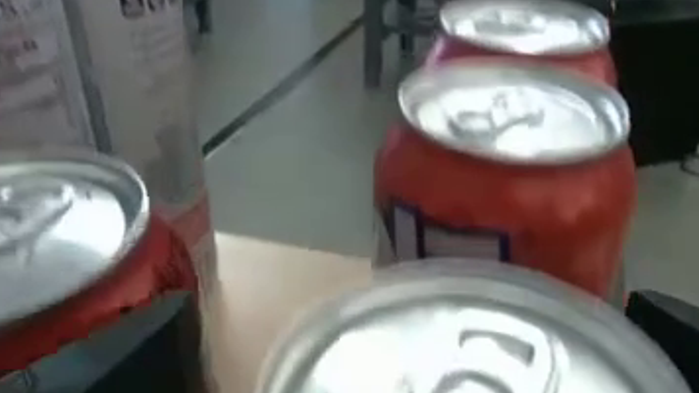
**How far from the camera would you say the point at (75,136) is in meters?**
0.18 meters.

**Distance from the point at (266,130) to the point at (694,223) in meters?**
1.62 meters.

**How far away does the point at (319,85) sit from the point where this was shot in meters?**
3.03 meters.

**The point at (694,223) and the point at (160,148): which of them is farther from the lens?**
The point at (694,223).

**Say the depth of the point at (266,130). Use meters.**
2.63 meters.

